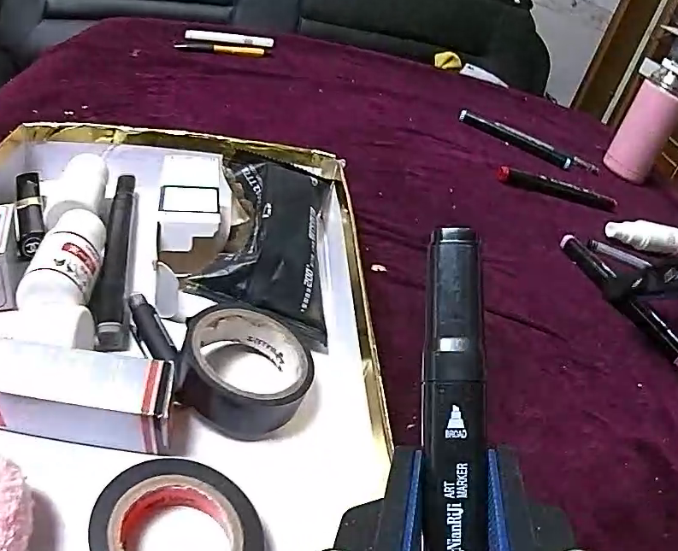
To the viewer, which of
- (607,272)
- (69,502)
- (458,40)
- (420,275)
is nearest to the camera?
(69,502)

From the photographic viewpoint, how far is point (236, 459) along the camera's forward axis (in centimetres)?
19.3

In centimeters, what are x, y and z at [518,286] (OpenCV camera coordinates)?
(12.1, 0.7, 34.1)

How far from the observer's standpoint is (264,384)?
8.77 inches

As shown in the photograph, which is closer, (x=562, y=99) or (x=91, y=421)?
(x=91, y=421)

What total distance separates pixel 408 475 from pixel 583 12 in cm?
211.7

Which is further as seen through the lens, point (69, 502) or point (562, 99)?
point (562, 99)

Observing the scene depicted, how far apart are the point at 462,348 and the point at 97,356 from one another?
0.14 m

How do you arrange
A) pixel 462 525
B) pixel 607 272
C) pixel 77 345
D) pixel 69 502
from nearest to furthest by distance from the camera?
pixel 462 525
pixel 69 502
pixel 77 345
pixel 607 272

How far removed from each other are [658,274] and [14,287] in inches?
13.92

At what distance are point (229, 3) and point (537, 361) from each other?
142.8 centimetres

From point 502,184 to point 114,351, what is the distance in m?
0.38

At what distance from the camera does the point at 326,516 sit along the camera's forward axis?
0.18 meters

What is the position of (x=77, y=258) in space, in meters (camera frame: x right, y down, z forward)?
(-0.122, -0.011, 0.223)

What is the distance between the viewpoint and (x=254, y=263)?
0.808 ft

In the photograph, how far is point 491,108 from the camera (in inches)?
26.71

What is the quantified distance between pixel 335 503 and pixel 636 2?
1.88m

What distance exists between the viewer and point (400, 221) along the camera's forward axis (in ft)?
1.23

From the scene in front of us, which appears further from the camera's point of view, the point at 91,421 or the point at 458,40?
the point at 458,40

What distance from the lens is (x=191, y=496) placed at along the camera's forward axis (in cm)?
17.0

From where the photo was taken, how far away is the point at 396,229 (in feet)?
1.19

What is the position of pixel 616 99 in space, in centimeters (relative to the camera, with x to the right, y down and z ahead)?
(92.0, -63.8, 155.8)

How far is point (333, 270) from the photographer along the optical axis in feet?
0.86
